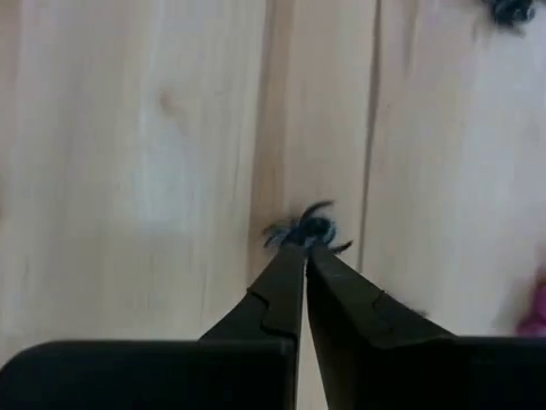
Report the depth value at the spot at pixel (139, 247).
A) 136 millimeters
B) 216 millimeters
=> A
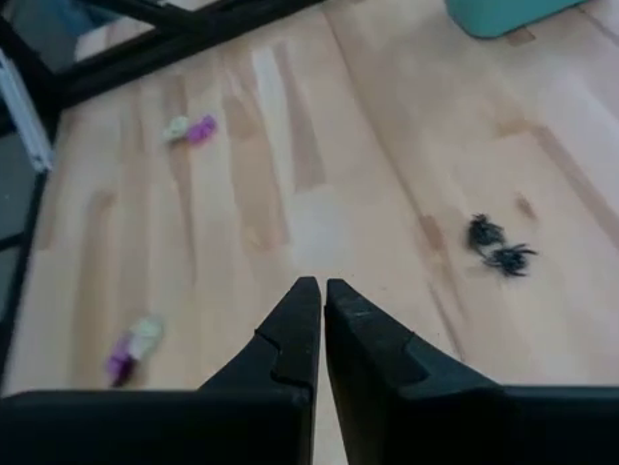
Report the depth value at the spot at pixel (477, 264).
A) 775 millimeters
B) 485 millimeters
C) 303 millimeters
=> C
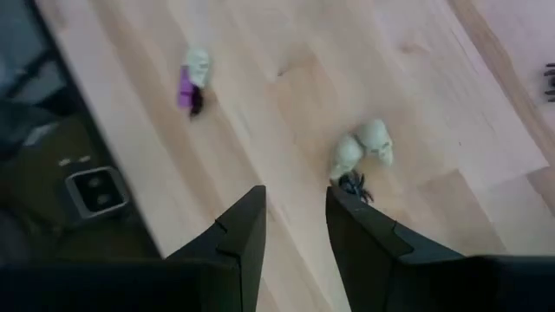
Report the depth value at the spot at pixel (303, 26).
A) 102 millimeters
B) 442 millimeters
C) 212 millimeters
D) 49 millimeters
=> C
